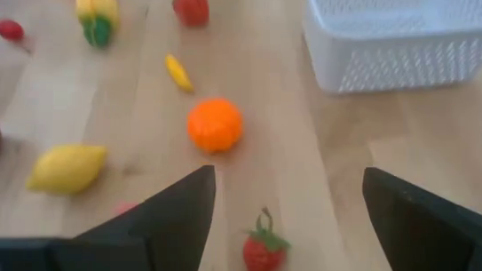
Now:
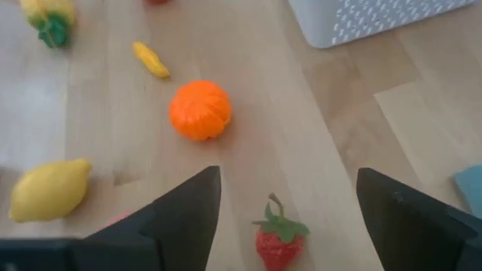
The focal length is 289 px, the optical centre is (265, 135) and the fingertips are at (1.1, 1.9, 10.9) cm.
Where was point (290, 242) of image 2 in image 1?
[275, 253]
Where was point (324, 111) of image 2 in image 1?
[322, 148]
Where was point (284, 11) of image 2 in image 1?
[302, 55]
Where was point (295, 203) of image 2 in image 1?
[283, 222]
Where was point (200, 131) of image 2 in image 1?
[211, 143]
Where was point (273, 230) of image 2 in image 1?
[261, 240]
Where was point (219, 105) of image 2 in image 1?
[232, 124]
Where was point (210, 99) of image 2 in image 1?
[225, 118]
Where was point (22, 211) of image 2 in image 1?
[39, 182]
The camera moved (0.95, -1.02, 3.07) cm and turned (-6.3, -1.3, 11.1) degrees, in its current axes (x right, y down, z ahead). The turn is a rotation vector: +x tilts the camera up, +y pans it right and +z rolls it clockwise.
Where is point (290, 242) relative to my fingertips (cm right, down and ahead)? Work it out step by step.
Match in image 1: (275, 253)
Lens distortion: small
Without the rotation = (275, 253) rotated by (6.3, 1.3, -11.1) degrees = (300, 213)
Disparity in y = 213 − 242 = -29 px
Pixels from centre = 213 − 135 = 78 px
Depth = (focal length × move down − pixels from centre × move ahead) / disparity = (289 × (-1.02) − 78 × 3.07) / (-29) = (-294.78 − 239.46) / (-29) = -534.24 / (-29) = 18.4 cm
Right of the camera = (x − centre x) × depth / focal length = (290 − 265) × 18.4 / 289 = 1.6 cm
Down from the camera = (y − centre y) × depth / focal length = (242 − 135) × 18.4 / 289 = 6.8 cm
From the fingertips = (right, down, depth) − fingertips = (1.6, 6.8, 18.4) − (1.1, 1.9, 10.9) = (0.5, 4.9, 7.5) cm
Is that point where the fingertips would close? no
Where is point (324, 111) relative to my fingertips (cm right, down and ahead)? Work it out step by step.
Match in image 1: (322, 148)
Lens distortion: small
Without the rotation = (322, 148) rotated by (6.3, 1.3, -11.1) degrees = (327, 104)
Disparity in y = 104 − 111 = -7 px, too small to triangulate
Estimated depth ≈ 25.2 cm
Right of the camera = (x − centre x) × depth / focal length = (324 − 265) × 25.2 / 289 = 5.1 cm
Down from the camera = (y − centre y) × depth / focal length = (111 − 135) × 25.2 / 289 = -2.1 cm
From the fingertips = (right, down, depth) − fingertips = (5.1, -2.1, 25.2) − (1.1, 1.9, 10.9) = (4.0, -4.0, 14.3) cm
Is that point where the fingertips would close? no
